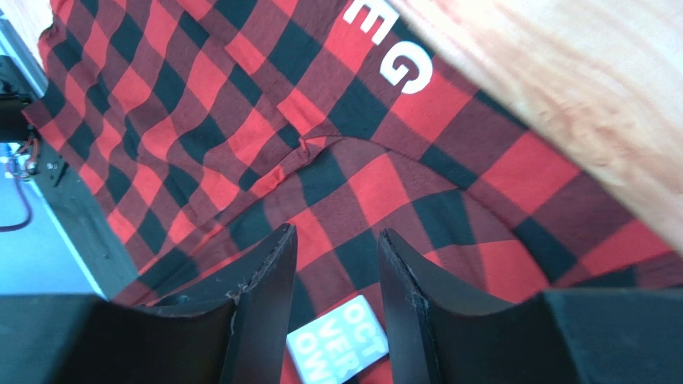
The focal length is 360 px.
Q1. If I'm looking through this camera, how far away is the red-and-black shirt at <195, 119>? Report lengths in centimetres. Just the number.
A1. 35.3

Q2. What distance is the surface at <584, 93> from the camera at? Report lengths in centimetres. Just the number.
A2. 21.0

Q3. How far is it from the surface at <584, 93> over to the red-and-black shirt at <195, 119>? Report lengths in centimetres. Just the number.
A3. 32.1

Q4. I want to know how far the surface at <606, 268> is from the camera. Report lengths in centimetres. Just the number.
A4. 20.6

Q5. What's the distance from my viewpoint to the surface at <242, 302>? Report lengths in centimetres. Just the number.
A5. 7.3

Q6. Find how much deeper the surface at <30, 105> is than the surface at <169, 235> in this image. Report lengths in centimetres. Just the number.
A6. 7.2

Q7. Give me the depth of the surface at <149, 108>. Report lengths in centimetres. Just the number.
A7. 38.3

